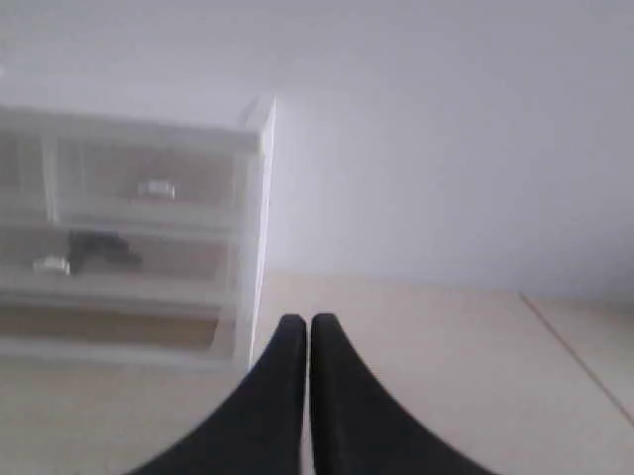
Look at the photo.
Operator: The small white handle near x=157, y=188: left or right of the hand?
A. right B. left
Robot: B.
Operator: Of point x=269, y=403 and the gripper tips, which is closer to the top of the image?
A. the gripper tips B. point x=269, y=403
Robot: A.
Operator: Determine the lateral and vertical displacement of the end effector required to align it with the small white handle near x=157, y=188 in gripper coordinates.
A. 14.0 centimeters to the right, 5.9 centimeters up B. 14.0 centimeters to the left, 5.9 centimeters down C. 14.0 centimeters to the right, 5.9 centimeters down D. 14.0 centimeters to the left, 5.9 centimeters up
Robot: B.
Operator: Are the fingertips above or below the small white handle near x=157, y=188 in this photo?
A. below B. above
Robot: A.
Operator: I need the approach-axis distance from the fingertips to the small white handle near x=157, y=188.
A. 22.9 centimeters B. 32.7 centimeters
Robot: B.
